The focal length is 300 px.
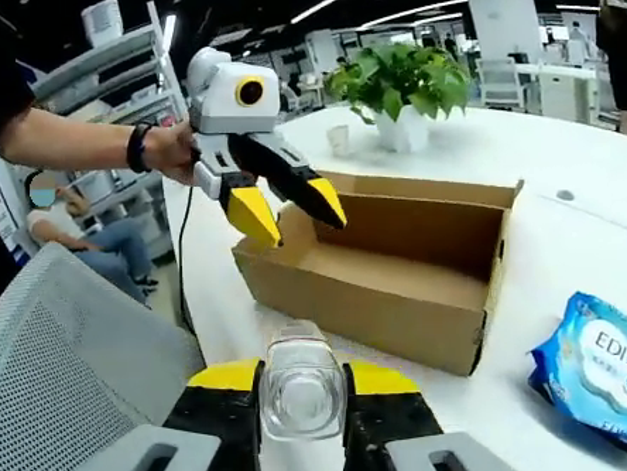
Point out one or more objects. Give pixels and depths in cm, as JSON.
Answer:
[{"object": "shoe box", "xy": [400, 270], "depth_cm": 37.4}]

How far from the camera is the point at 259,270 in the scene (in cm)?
34.2

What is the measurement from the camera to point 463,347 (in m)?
0.208

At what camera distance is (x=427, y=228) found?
35.1 cm

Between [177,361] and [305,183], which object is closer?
[305,183]

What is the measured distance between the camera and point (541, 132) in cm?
65.8

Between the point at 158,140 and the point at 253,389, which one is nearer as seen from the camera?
the point at 253,389

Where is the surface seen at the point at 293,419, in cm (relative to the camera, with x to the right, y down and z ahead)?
(-0.6, 5.7, 8.0)

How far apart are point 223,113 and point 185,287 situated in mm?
345

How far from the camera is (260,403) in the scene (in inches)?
3.24

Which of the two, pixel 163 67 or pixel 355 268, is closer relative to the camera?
pixel 355 268

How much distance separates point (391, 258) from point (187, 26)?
17.012ft

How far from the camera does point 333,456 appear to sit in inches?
7.81

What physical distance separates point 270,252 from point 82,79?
117.79 inches

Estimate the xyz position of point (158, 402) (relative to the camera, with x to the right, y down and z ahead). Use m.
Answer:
(-0.147, 0.165, 0.230)

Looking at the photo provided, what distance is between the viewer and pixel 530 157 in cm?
54.5

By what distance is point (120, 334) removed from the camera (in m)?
0.262

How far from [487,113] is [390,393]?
1178 mm
